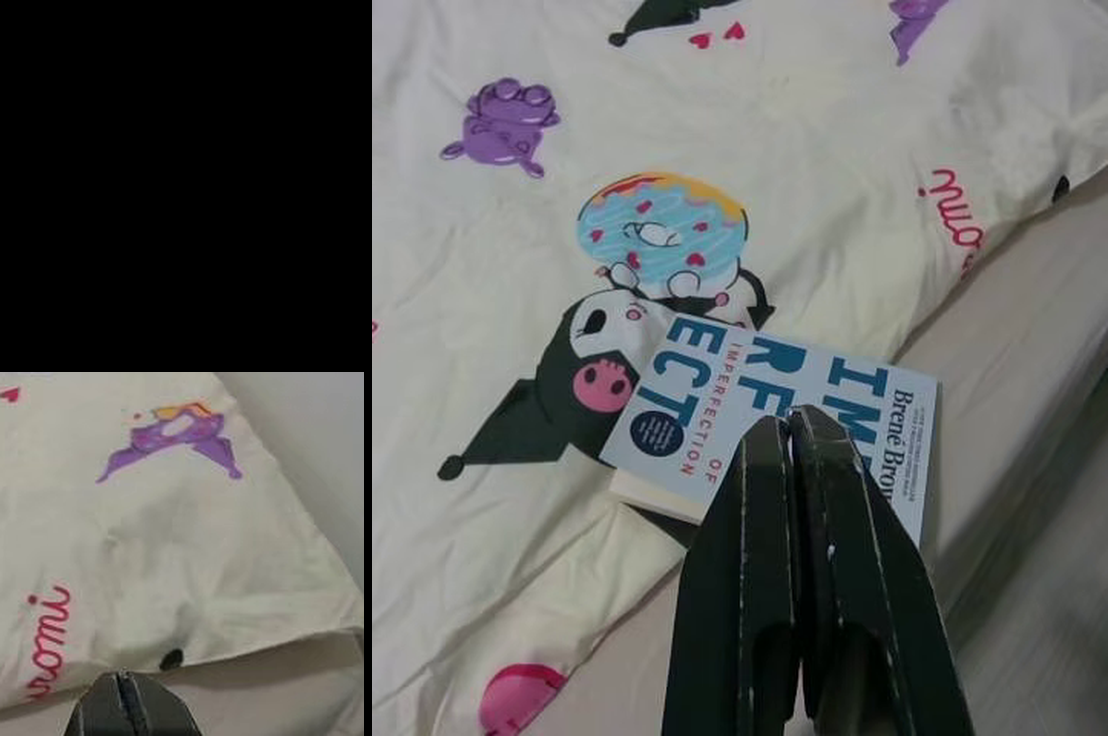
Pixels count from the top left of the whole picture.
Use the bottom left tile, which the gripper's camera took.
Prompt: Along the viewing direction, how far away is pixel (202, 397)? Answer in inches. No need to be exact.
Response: Roughly 26in from the viewpoint.

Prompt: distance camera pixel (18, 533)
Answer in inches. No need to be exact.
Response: Pixel (18, 533) sits about 21in away.

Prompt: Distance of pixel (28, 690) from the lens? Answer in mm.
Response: 475mm or so.

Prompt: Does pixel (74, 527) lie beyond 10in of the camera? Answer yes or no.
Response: yes

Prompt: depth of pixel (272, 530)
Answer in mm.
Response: About 569mm from the camera.

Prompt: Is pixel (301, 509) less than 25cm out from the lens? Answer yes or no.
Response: no

